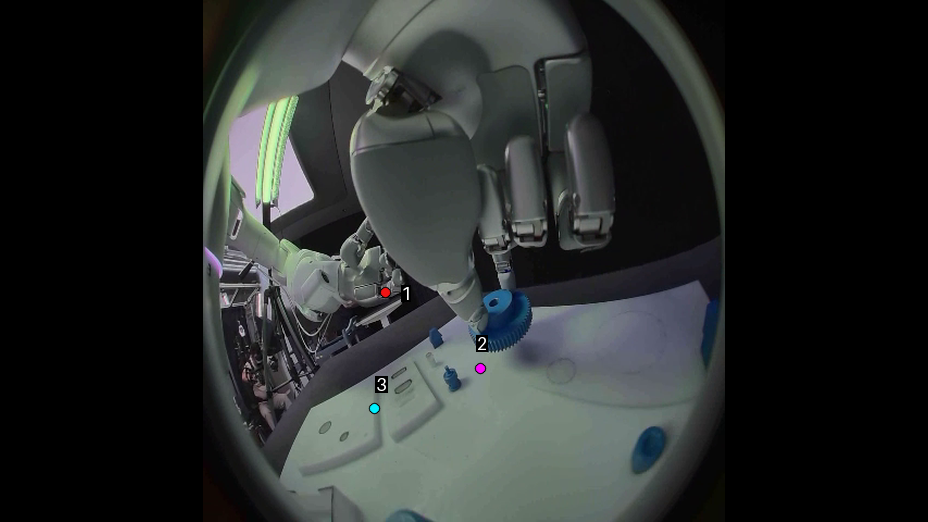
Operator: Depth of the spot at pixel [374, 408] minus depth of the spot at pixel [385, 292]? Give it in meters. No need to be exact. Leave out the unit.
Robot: -0.11
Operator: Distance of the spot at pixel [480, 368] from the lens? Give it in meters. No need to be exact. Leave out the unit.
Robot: 0.15
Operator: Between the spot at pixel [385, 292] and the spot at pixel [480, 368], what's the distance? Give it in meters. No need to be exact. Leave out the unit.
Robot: 0.18
